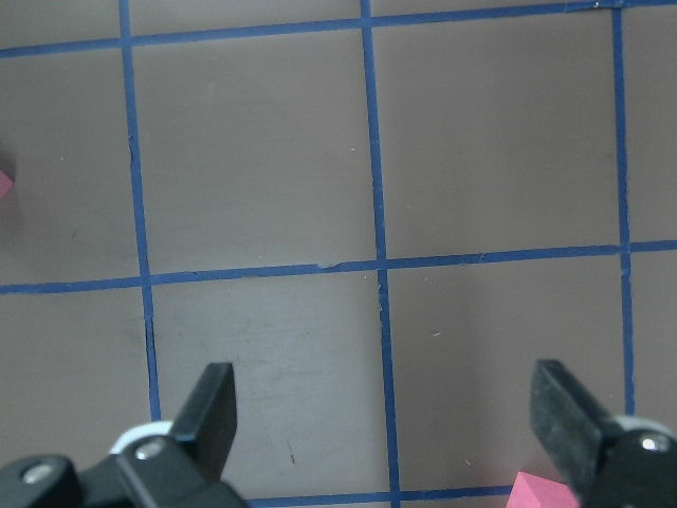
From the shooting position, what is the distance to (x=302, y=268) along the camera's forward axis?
0.492m

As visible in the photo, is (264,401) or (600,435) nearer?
(600,435)

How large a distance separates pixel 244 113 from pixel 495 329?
32.6 cm

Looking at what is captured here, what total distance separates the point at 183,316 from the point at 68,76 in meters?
0.263

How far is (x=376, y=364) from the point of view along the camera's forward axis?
1.623ft

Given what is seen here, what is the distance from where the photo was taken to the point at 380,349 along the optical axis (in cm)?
49.4

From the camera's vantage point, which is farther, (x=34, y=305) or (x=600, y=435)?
(x=34, y=305)

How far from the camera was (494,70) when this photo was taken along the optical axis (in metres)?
0.477

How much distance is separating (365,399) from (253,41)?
370 mm

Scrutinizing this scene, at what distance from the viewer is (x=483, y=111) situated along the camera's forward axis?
48.0cm

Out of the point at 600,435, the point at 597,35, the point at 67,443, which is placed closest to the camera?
the point at 600,435

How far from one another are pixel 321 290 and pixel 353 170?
122 mm

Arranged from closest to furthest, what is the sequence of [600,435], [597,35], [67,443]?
1. [600,435]
2. [597,35]
3. [67,443]

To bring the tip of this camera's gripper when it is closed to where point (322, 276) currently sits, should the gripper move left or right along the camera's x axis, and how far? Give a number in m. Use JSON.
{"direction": "left", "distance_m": 0.036}

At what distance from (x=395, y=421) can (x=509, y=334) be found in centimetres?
14.3

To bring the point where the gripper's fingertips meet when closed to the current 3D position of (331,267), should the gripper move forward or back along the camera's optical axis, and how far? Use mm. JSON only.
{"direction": "forward", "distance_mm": 332}

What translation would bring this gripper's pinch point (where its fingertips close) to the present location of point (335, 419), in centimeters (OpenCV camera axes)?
(-2.3, 13.0, 33.9)

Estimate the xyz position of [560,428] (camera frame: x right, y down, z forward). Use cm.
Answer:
(5.4, 4.4, 12.5)

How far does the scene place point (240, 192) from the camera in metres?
0.489

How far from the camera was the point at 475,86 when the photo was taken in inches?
18.84

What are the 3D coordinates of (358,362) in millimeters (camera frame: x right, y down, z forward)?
(11, 110, 495)

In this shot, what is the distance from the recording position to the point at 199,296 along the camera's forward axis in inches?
19.51

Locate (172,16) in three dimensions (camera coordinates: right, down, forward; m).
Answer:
(-0.170, -0.230, 0.481)

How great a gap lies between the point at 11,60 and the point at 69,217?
164mm

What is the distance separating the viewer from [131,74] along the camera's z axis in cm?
48.5

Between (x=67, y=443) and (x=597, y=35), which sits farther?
(x=67, y=443)

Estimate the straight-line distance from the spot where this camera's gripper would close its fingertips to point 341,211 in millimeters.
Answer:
339
